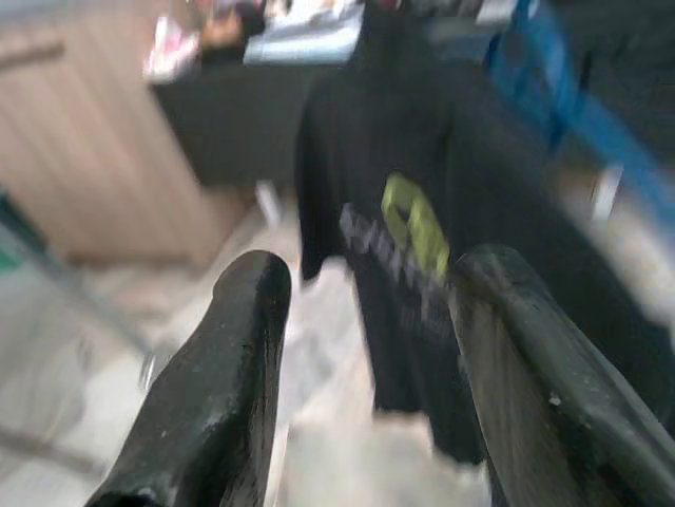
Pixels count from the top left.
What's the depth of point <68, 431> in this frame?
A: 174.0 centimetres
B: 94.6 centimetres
B
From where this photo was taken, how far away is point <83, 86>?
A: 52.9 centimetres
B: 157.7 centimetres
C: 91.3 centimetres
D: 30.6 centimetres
C
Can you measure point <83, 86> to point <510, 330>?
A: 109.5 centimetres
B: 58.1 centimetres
A
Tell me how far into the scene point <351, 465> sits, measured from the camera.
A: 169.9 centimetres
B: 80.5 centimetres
B
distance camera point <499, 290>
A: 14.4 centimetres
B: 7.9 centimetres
B
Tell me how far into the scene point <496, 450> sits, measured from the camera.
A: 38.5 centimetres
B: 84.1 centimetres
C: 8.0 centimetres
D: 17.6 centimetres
C
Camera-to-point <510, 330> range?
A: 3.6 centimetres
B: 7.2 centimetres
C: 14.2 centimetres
B
